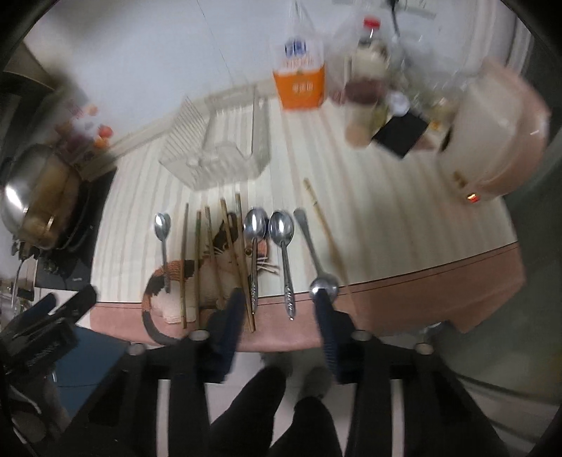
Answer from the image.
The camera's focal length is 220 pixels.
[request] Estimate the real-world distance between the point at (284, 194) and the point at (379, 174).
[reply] 17.3 centimeters
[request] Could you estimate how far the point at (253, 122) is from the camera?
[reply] 38.8 centimeters
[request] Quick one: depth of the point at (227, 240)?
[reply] 35.2 centimeters
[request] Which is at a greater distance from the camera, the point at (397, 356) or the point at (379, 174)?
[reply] the point at (379, 174)
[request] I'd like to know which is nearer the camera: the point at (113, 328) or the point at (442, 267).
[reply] the point at (442, 267)
